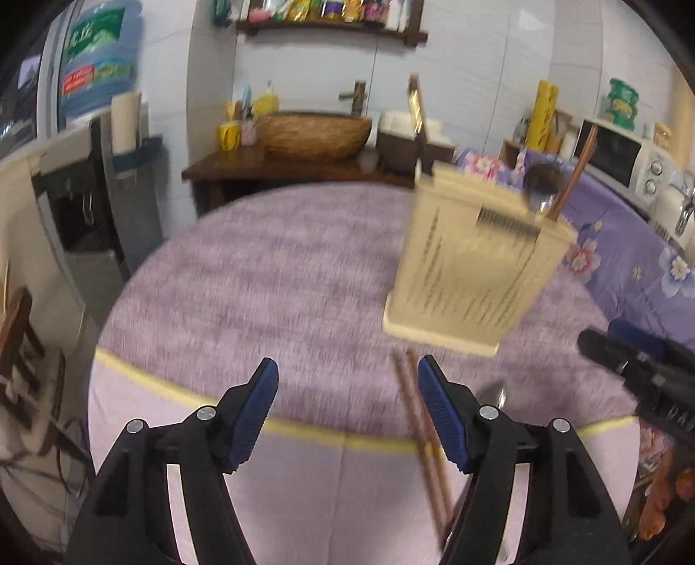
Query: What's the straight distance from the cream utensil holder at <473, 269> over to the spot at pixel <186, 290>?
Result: 30cm
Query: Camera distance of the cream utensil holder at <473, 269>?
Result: 20cm or so.
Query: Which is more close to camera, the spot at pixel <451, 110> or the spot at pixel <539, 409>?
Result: The spot at pixel <539, 409>, it seems.
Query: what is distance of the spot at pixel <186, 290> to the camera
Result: Approximately 27cm.
